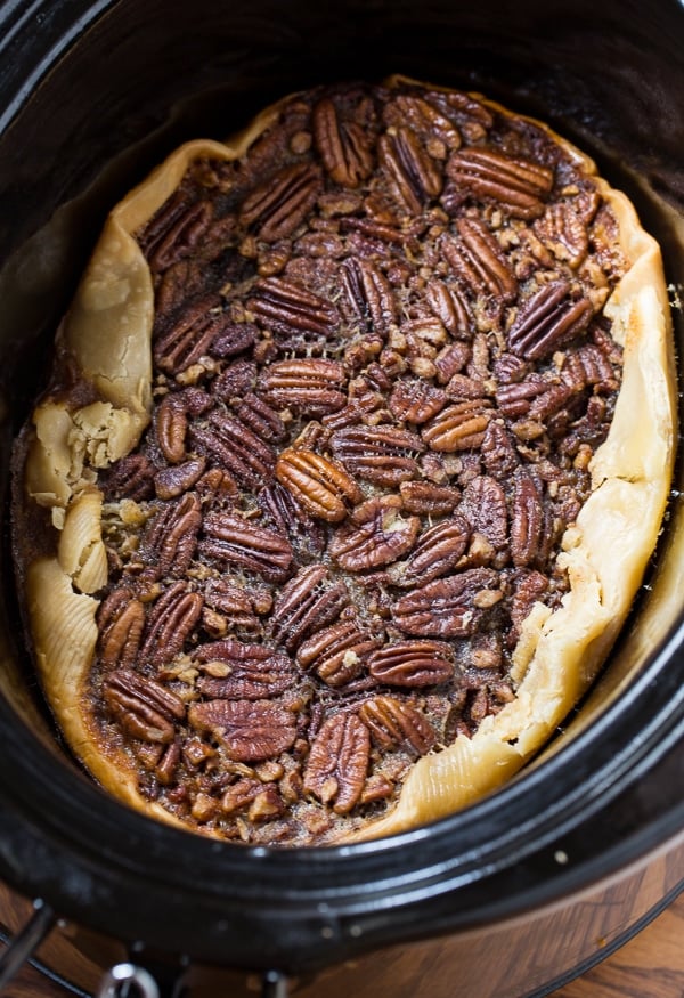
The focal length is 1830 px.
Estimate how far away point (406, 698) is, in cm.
49.9
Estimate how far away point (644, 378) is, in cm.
52.5
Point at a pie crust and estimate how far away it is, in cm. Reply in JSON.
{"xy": [123, 408], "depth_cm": 53.8}
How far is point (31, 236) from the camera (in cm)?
52.5
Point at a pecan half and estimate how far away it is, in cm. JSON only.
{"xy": [448, 605], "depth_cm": 50.9}
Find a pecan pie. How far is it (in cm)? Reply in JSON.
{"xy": [344, 465], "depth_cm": 52.5}
